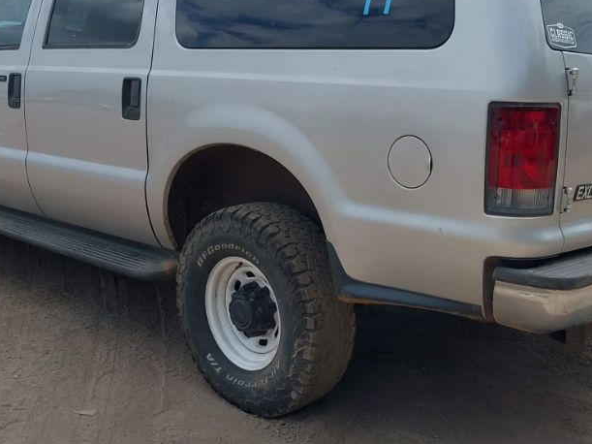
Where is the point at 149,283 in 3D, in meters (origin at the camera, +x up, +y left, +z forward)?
(-0.39, 0.92, 5.28)

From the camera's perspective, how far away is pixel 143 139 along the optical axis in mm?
3853

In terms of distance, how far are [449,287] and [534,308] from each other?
0.32m

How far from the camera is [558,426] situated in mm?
3493

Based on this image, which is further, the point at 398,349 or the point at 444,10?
the point at 398,349

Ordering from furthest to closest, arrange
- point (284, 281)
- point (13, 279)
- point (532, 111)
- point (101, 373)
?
point (13, 279) → point (101, 373) → point (284, 281) → point (532, 111)

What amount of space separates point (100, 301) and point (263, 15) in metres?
2.30

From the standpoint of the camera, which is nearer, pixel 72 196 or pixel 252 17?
pixel 252 17

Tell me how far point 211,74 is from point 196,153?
37 centimetres

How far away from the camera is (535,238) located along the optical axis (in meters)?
2.69

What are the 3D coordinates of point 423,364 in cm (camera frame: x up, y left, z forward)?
(-70, -63, 405)

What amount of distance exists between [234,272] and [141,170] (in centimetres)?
70

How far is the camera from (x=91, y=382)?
3965 mm

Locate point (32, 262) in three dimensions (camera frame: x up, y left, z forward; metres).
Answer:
(-0.27, 1.80, 5.72)

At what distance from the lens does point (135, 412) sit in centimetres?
367

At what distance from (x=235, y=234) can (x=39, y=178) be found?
1646mm

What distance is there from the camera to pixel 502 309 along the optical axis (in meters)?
2.74

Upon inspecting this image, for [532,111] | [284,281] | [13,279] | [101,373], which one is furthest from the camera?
[13,279]

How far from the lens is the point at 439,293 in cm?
292

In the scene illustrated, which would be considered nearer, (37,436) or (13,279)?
(37,436)

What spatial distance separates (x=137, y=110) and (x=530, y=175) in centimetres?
197

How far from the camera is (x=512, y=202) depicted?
8.81ft

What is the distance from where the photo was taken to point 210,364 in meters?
3.70
